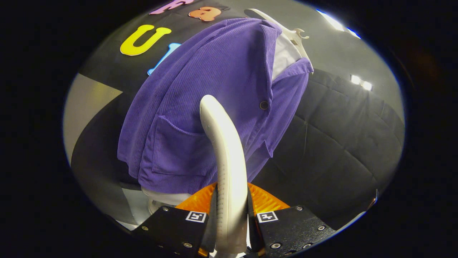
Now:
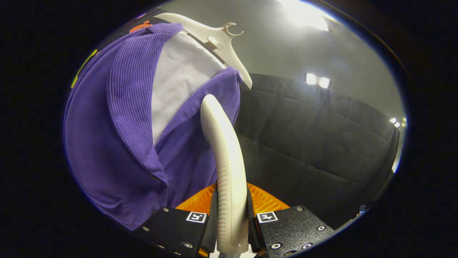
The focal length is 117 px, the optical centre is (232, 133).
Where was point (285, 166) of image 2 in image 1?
[327, 146]
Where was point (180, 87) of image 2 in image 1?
[283, 61]
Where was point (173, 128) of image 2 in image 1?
[283, 79]
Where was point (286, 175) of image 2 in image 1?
[327, 155]
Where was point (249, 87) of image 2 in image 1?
[312, 73]
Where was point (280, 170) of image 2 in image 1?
[323, 150]
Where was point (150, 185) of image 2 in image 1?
[258, 111]
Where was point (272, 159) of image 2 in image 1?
[318, 139]
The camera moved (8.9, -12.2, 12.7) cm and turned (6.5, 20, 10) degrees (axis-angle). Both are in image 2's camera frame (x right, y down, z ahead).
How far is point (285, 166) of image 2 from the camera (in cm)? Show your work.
In image 1: (327, 146)
Lens distortion: too large to triangulate
Depth ~ 56.0 cm
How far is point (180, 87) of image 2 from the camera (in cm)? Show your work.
In image 1: (283, 61)
Lens distortion: too large to triangulate
Depth ~ 15.5 cm
